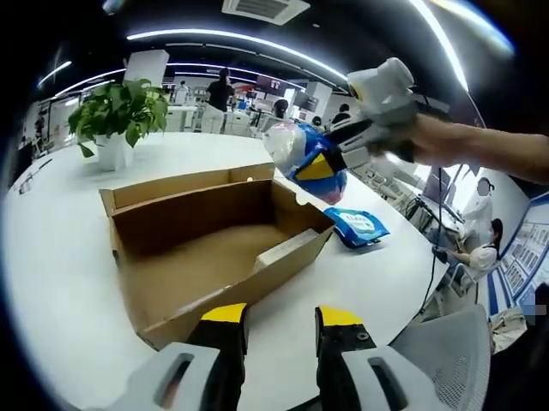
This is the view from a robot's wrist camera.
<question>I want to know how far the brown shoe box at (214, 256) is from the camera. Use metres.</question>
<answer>0.263 metres.</answer>
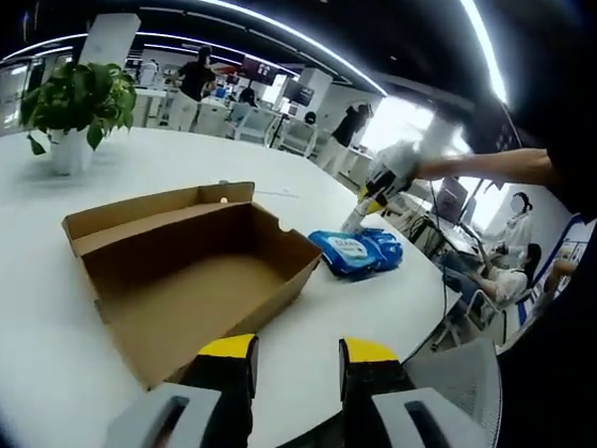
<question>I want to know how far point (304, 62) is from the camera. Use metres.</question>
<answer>4.465 metres.</answer>
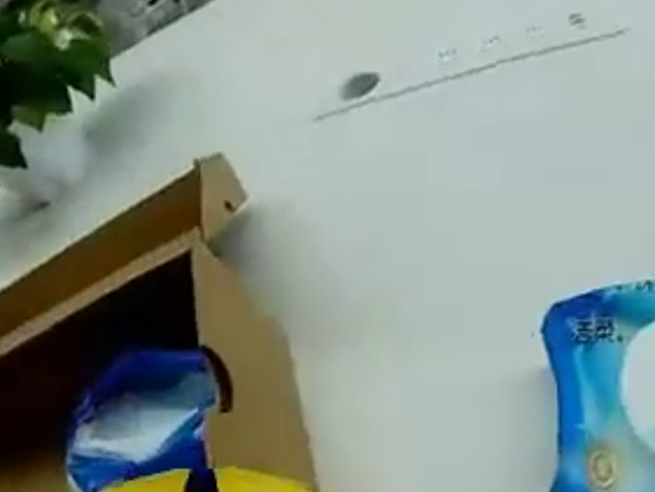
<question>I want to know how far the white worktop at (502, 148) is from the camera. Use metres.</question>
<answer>0.305 metres.</answer>
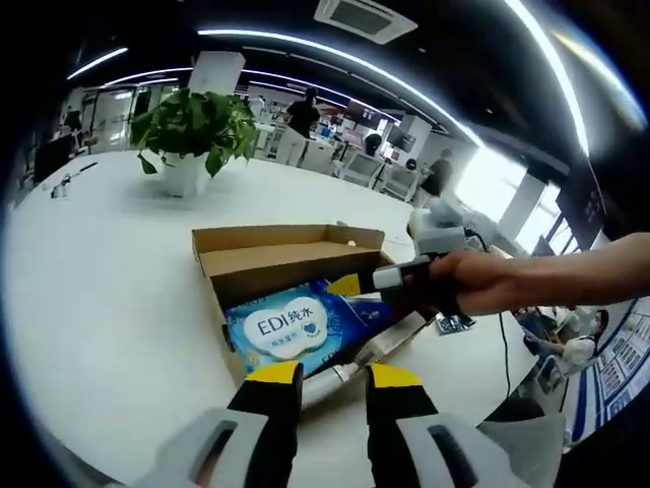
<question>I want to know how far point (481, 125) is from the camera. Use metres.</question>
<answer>2.901 metres.</answer>
